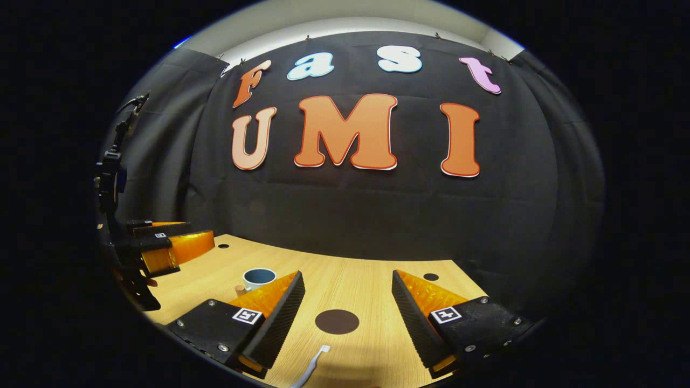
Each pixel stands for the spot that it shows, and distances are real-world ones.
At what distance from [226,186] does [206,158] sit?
269 mm

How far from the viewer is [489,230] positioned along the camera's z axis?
0.506 meters

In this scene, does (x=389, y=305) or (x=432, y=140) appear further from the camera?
(x=432, y=140)

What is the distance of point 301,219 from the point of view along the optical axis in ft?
2.229

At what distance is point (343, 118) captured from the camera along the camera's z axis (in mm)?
555

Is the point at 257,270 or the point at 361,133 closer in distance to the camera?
the point at 257,270

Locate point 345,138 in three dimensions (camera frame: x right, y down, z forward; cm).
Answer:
(-0.7, -23.8, 56.7)

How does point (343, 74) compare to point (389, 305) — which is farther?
point (343, 74)

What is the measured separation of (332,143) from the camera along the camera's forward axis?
58.4cm

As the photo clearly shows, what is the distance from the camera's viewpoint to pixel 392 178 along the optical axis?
22.13 inches

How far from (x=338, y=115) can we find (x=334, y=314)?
2.223 feet

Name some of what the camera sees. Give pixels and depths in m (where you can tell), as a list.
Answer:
- white toothbrush (312, 366)
- cup (259, 278): 0.310 m
- dark round coaster (337, 321): 0.269 m

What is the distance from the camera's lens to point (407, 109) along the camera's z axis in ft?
1.646

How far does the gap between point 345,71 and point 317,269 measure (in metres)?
0.868

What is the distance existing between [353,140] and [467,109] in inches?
18.42

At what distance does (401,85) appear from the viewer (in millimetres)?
488

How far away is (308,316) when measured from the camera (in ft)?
0.919

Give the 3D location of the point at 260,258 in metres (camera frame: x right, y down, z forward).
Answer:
(-0.322, 0.251, 0.547)
